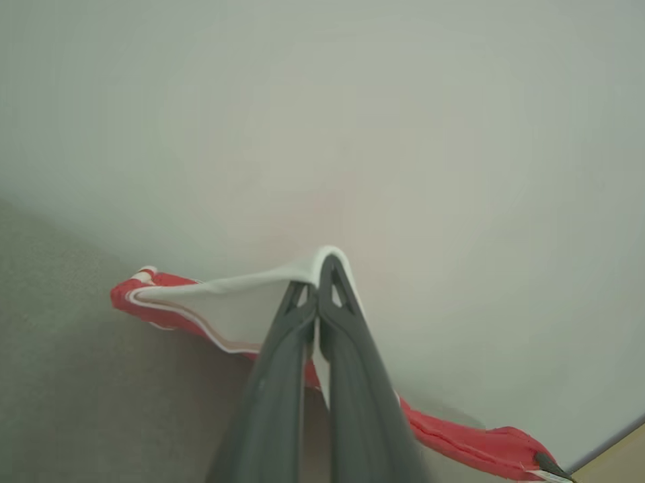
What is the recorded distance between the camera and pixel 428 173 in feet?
1.74

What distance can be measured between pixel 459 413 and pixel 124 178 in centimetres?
86.7

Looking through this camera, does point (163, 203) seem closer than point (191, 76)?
No

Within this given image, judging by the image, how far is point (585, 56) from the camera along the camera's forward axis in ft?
1.72

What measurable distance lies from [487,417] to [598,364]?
1.039 feet

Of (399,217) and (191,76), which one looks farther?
(399,217)

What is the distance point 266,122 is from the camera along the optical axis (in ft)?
1.45

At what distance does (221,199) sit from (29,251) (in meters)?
0.23

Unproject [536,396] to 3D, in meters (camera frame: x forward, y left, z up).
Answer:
(0.868, -0.555, -0.405)

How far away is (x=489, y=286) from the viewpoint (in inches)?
26.09

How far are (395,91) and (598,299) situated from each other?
2.292 feet

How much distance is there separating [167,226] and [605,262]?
87.7 centimetres

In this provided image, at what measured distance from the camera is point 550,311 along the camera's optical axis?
0.74 m

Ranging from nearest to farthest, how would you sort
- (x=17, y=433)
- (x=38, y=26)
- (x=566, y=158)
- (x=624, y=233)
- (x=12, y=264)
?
(x=17, y=433), (x=12, y=264), (x=38, y=26), (x=566, y=158), (x=624, y=233)

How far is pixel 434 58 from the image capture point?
18.21 inches

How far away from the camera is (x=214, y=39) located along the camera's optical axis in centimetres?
38.7

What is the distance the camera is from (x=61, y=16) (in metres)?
0.34

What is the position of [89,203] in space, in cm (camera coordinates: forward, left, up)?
(43.4, 31.9, 5.2)

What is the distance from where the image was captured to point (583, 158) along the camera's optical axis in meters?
0.59

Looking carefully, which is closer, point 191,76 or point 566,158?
point 191,76

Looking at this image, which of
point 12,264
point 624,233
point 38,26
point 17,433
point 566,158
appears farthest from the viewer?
point 624,233

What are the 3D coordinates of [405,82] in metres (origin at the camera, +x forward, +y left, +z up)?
(0.465, -0.117, 0.226)

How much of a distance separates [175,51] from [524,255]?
681mm
